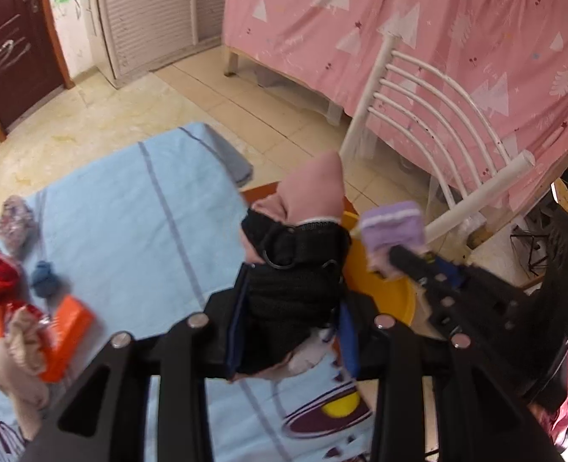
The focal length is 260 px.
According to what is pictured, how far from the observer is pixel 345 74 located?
1.058 metres

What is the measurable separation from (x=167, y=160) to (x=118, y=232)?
9.9 cm

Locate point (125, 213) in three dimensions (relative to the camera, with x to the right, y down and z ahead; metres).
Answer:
(-0.164, -0.015, 0.234)

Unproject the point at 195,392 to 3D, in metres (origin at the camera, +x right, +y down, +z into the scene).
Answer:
(-0.022, 0.040, 0.053)

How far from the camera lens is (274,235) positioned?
100 mm

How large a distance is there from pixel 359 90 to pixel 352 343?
1248 mm

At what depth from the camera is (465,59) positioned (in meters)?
0.736

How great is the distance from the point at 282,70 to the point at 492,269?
1.653m

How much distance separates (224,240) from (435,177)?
1148 millimetres

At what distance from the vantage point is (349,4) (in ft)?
2.693

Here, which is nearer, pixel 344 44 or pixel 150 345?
pixel 150 345

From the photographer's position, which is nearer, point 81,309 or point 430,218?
point 81,309

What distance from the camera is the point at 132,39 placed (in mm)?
1241

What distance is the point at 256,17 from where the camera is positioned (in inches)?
43.56

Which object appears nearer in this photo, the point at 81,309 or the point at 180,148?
the point at 81,309

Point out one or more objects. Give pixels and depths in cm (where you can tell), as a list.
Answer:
- blue ball [45, 276]
- beige sock [20, 363]
- bin [388, 300]
- blue tablecloth [117, 219]: 23.0 cm
- orange box [69, 338]

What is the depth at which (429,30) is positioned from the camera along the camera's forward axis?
2.308 ft

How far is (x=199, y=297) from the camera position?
0.687ft
